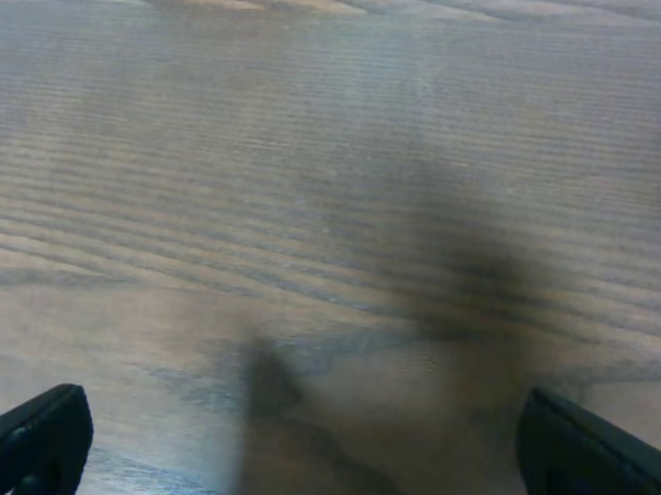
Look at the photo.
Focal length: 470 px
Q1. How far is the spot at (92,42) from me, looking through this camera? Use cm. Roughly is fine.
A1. 27 cm

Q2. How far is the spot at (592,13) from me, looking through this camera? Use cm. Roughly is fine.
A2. 26 cm

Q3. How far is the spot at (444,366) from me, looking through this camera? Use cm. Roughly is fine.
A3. 18 cm

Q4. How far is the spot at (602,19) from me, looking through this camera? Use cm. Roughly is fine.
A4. 26 cm

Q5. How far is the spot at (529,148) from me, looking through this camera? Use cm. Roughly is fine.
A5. 22 cm

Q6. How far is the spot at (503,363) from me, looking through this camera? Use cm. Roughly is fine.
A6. 18 cm

